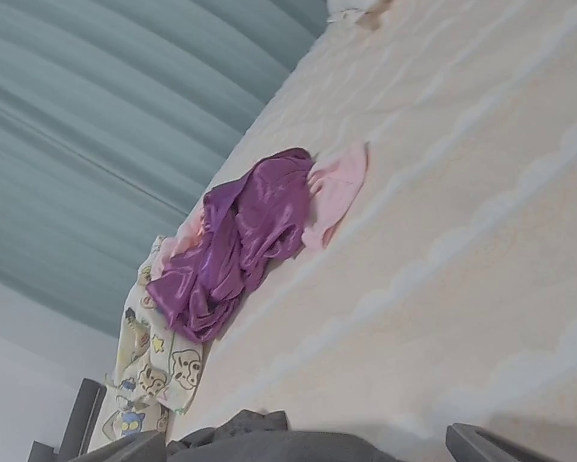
**Tell me the distance from the camera to pixel (x=177, y=112).
A) 59.7 inches
B) 27.5 inches**
A

**Tell me the distance from the camera to pixel (x=317, y=321).
A) 16.4 inches
B) 8.2 inches
C) 4.1 inches
D) 32.8 inches**
B

**Tell me the distance from the camera to pixel (x=290, y=388).
A) 1.9 inches
B) 7.5 inches
C) 3.8 inches
D) 1.0 inches**
B

**Tell me the distance from the camera to pixel (x=565, y=222).
A) 4.0 inches
B) 2.3 inches
C) 6.8 inches**
A

**Tell me the distance from the camera to pixel (x=161, y=8).
A) 25.5 inches
B) 48.3 inches
C) 173.3 inches
D) 91.5 inches**
B

